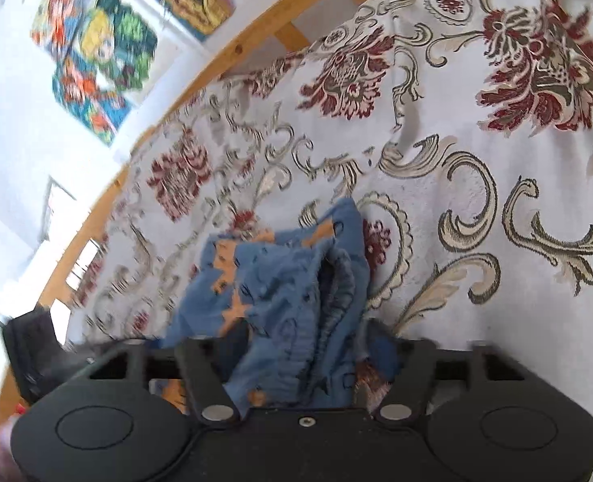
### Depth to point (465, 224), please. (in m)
Around 0.155 m.

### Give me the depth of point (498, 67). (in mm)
Around 182 mm.

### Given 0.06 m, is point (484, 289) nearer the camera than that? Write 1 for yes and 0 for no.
0

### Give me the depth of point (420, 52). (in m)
Around 0.258 m.

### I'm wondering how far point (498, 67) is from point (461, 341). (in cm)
Around 22.7 cm.

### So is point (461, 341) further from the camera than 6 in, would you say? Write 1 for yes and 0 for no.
0

